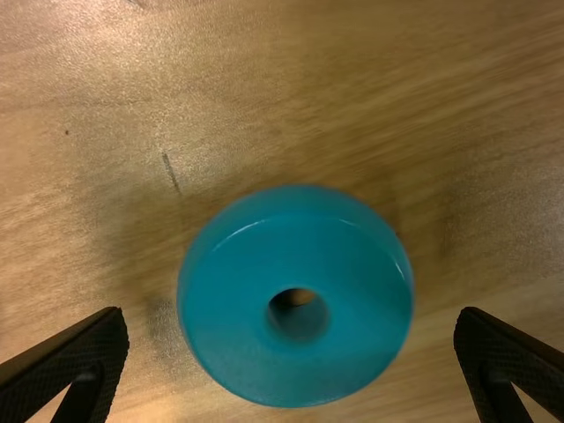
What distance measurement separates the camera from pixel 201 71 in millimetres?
87

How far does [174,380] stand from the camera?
4.48 inches

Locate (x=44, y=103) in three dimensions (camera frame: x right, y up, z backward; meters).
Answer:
(-0.061, 0.027, -0.087)

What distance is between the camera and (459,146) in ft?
0.311

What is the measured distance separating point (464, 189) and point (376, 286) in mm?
41

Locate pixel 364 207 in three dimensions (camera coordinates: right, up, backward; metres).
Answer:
(0.021, 0.001, -0.090)

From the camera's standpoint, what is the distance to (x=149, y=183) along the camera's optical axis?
0.309 feet

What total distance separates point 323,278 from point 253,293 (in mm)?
17

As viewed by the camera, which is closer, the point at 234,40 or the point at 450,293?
the point at 234,40

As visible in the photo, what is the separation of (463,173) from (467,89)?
0.074 feet

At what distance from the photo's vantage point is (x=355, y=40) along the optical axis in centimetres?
8.6

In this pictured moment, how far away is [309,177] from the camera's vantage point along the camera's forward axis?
0.314 ft

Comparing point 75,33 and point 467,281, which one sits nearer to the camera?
point 75,33

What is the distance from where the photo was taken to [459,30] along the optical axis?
0.086 metres

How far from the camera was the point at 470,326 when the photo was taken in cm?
7.6

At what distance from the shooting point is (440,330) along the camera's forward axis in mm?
112

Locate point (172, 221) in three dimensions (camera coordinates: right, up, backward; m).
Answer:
(-0.032, -0.003, -0.098)

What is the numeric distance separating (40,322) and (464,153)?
0.446 ft

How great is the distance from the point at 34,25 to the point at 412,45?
0.304 ft

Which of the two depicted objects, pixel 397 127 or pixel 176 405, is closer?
pixel 397 127

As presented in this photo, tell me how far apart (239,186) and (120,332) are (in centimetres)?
4.6
